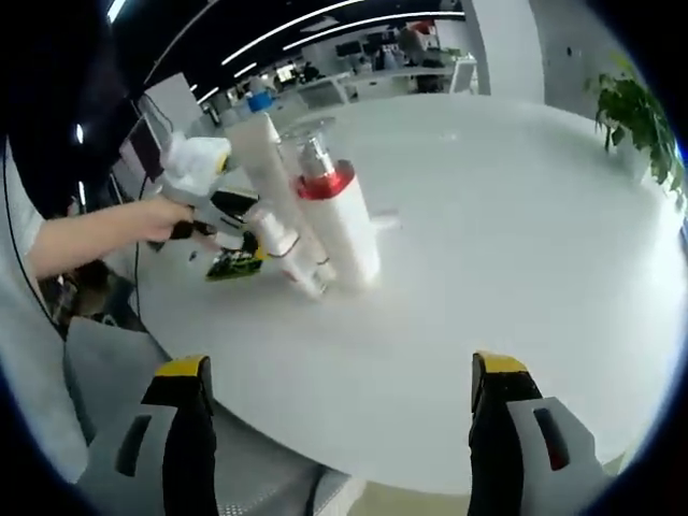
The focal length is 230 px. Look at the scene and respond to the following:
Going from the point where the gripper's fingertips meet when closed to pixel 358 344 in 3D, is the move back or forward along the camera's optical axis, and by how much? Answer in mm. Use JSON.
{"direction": "forward", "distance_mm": 72}

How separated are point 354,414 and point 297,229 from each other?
0.547ft

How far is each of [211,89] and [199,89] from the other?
1.037 feet

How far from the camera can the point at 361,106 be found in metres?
0.81

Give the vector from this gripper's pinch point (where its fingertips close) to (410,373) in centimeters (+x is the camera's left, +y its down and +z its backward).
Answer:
(-4.7, 4.1, -4.0)

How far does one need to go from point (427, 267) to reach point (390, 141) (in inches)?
14.59

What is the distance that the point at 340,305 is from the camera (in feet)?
0.77

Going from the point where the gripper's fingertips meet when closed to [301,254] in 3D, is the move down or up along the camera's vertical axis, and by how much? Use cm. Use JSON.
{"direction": "up", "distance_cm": 5.9}

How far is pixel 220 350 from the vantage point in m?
0.24

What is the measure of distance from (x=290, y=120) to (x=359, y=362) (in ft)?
9.42

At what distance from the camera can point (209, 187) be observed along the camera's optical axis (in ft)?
0.67

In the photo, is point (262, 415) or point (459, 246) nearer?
point (262, 415)

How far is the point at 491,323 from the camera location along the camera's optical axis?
169 millimetres

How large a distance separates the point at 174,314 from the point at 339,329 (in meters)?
0.30

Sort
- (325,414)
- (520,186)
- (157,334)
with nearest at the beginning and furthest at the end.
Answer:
(325,414) → (520,186) → (157,334)

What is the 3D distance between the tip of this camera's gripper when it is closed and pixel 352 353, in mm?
76

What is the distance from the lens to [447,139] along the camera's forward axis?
1.357ft

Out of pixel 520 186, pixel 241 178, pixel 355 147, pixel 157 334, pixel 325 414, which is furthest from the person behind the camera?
pixel 241 178

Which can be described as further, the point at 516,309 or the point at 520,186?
the point at 520,186

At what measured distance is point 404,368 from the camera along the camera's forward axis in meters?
0.17

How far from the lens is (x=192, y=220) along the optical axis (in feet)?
0.74

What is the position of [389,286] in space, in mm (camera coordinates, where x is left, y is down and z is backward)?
(-51, 29, -231)

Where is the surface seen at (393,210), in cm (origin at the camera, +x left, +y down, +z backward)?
(-7.5, -6.8, -30.7)

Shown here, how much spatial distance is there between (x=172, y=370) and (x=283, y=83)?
5.99 m

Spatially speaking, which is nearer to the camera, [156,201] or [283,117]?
[156,201]

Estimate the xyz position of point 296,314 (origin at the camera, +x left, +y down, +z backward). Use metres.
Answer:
(0.049, 0.061, -0.243)

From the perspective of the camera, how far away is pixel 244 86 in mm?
3768
